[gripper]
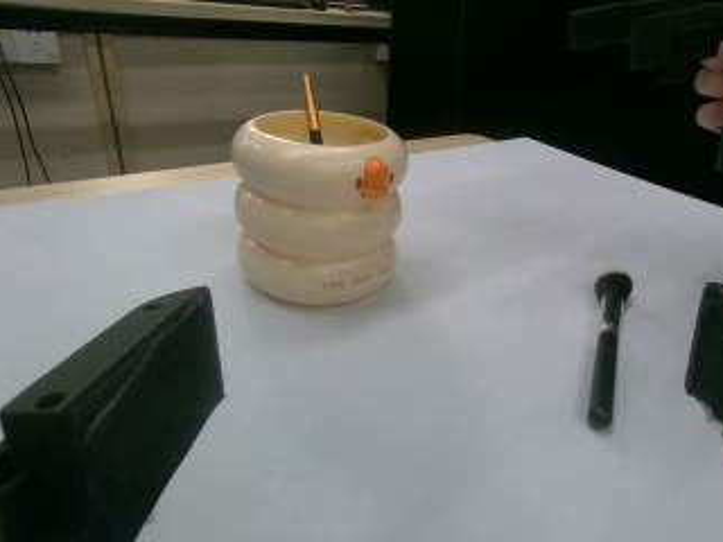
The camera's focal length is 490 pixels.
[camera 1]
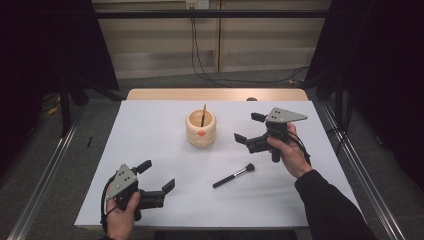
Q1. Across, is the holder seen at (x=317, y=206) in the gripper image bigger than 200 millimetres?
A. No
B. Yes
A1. A.

